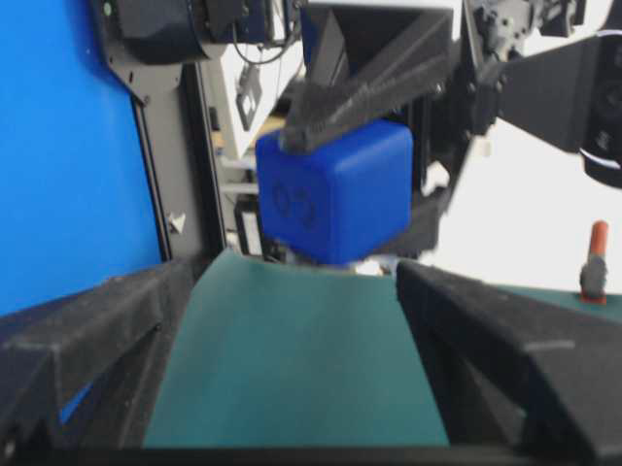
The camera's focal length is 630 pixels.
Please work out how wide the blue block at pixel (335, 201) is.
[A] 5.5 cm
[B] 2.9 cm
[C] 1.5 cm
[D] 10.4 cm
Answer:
A
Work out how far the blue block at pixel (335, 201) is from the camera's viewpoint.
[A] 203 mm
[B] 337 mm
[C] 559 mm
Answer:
A
